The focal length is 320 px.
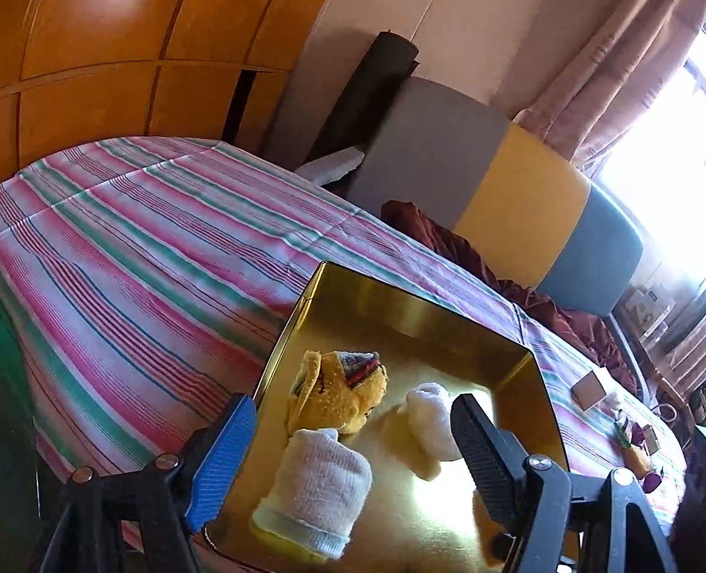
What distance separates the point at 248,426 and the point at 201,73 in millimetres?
966

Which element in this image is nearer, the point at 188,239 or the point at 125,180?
the point at 188,239

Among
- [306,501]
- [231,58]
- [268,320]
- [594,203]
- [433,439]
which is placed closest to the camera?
[306,501]

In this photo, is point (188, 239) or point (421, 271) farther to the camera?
point (421, 271)

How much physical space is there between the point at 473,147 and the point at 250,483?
1.059m

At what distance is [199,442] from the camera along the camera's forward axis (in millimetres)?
79

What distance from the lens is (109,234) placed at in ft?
0.942

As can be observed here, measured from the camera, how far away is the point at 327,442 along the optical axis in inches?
6.65

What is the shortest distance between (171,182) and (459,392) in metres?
0.490

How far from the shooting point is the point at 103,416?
6.04 inches

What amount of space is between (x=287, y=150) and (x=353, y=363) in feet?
4.339

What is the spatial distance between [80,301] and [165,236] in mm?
135

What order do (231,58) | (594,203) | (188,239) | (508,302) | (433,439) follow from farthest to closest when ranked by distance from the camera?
(594,203) > (231,58) > (508,302) > (188,239) > (433,439)

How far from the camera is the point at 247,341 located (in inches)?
10.47

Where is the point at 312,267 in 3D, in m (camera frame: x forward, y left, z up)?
(0.386, 0.048, 0.024)

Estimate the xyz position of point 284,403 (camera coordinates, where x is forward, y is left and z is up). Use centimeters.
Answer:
(23.2, 5.3, -9.0)

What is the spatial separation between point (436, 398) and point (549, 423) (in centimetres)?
14.1

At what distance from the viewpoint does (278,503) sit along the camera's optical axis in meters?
0.136

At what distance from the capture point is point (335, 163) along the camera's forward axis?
80.5 cm

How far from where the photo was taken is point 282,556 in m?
0.140

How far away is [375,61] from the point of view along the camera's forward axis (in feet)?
3.105

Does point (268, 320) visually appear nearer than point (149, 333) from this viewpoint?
No

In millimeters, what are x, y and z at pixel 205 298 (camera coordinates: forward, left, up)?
(283, 141, -10)
